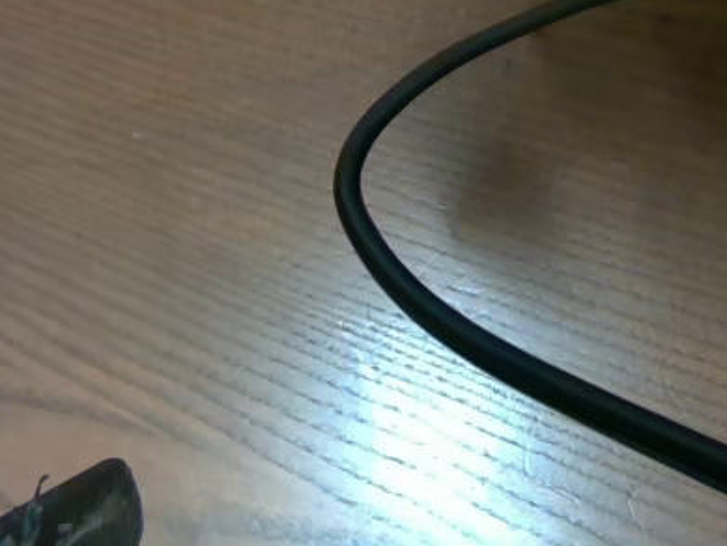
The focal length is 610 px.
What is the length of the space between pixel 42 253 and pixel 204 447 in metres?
0.089

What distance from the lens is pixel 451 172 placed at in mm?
166

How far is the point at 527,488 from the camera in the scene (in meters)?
0.172

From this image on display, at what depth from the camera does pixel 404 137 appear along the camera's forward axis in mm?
169

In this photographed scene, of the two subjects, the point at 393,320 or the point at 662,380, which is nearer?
the point at 662,380

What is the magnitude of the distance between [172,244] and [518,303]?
112mm

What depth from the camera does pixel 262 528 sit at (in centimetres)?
20.9

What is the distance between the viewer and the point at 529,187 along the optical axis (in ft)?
0.520

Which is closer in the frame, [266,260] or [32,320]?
[266,260]

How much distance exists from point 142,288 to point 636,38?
0.166 metres

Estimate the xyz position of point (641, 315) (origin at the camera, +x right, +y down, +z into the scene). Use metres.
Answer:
(0.073, 0.011, 0.153)

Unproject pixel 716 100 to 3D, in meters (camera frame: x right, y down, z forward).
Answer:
(0.085, -0.042, 0.139)

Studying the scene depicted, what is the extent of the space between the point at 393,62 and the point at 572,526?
0.463 feet

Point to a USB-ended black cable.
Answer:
[584,402]

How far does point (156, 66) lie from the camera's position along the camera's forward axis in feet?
0.636

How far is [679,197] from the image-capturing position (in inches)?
5.72

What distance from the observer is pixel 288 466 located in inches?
7.91
